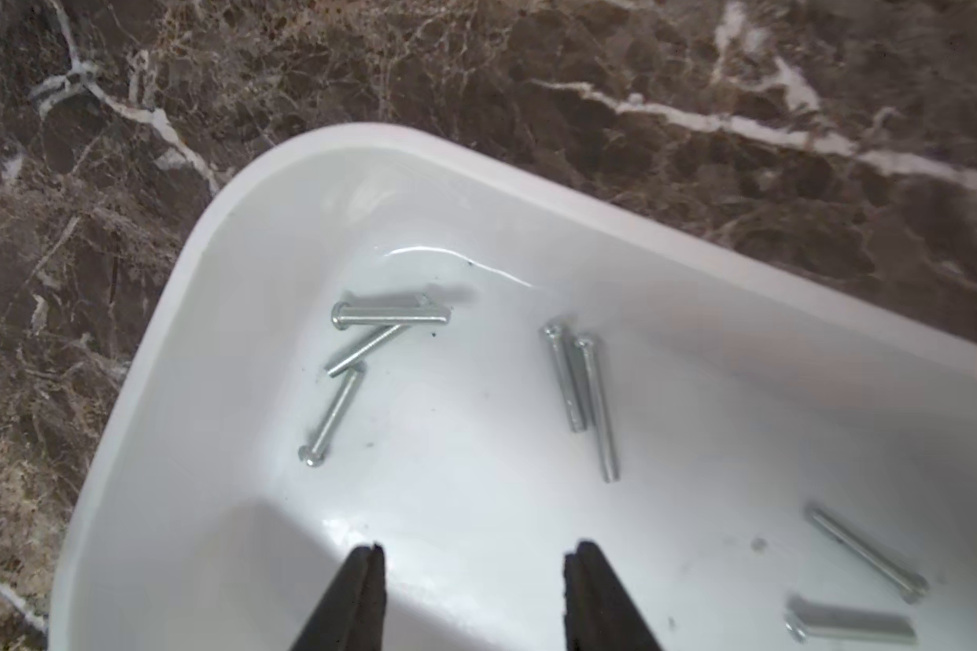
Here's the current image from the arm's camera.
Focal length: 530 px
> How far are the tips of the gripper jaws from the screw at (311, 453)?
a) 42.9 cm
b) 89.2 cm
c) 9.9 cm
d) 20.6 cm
c
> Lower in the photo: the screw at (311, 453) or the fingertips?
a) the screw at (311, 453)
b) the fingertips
b
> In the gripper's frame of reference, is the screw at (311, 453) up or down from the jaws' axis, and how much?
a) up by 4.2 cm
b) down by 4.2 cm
b
